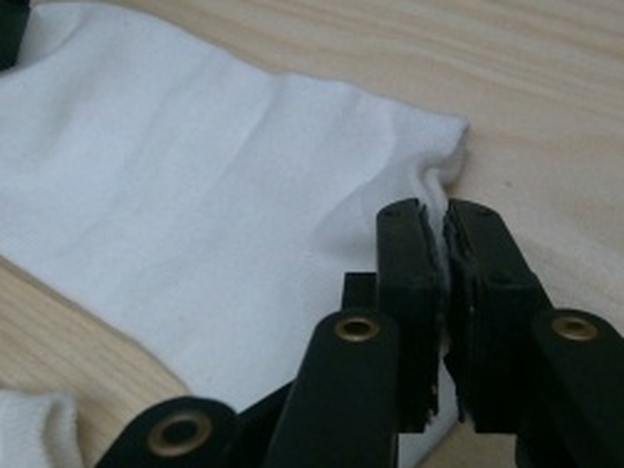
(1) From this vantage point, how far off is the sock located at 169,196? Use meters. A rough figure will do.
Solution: Roughly 0.14 m.
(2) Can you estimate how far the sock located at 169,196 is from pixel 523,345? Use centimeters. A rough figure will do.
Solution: Roughly 9 cm.
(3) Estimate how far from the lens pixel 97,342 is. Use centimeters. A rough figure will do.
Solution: Roughly 14 cm.
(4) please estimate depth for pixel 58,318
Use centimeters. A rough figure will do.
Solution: Roughly 14 cm.
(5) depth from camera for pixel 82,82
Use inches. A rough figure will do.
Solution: Roughly 7 in.
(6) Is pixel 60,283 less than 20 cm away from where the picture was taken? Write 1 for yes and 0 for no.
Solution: 1
